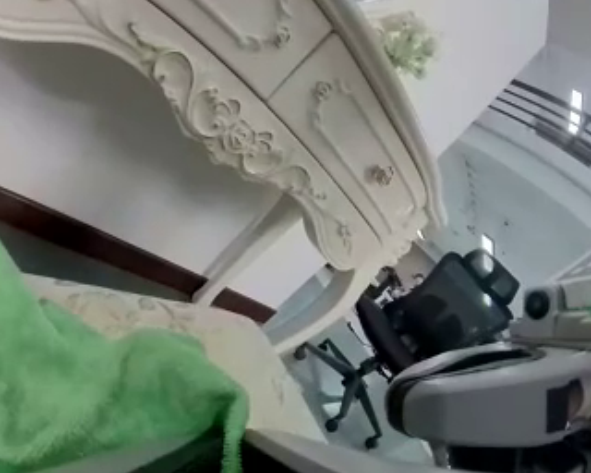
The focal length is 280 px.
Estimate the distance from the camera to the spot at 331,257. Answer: about 0.528 metres
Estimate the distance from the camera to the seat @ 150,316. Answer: about 0.175 metres
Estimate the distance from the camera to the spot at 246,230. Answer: about 0.966 metres
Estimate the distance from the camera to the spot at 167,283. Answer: about 0.920 metres
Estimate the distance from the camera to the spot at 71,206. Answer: about 0.624 metres
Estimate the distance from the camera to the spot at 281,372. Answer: about 0.263 metres
